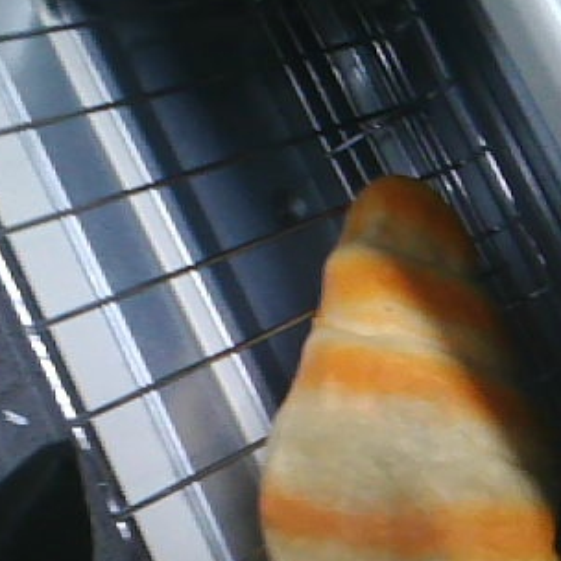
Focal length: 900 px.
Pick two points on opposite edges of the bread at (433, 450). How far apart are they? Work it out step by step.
True span ≈ 6.9 cm
Opposite edges: (266, 466), (543, 440)
Apparent span = sqrt((543 - 266)^2 + (466 - 440)^2) = 278 px
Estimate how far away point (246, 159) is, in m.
0.301
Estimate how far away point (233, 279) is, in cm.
28.5
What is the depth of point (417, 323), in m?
0.224
